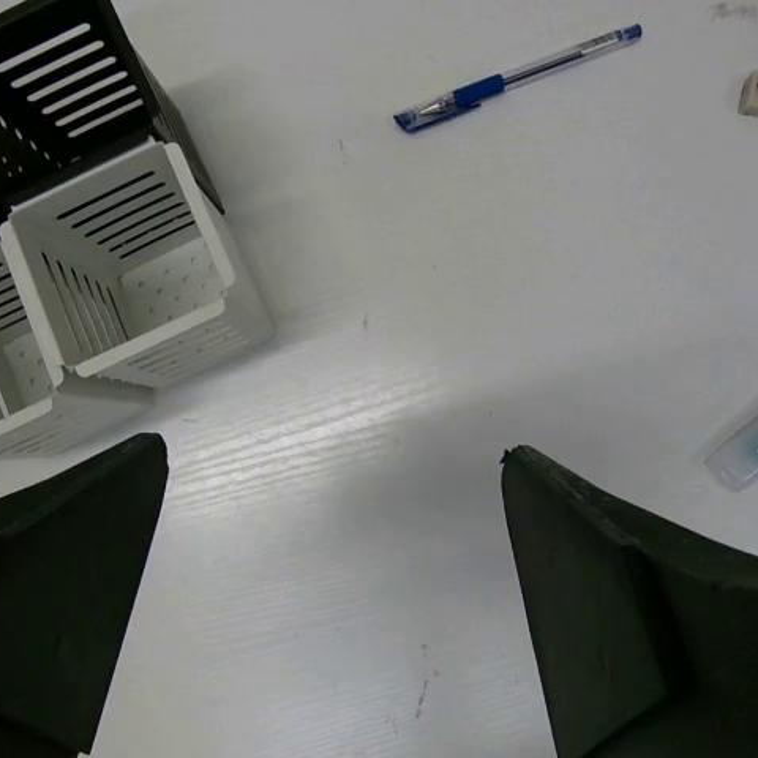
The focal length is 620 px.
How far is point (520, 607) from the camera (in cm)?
33.6
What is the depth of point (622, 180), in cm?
35.0
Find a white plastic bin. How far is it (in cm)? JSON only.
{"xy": [139, 292], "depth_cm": 36.6}
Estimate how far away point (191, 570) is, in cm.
35.3
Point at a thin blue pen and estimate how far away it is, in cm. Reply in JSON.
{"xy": [461, 101], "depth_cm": 35.4}
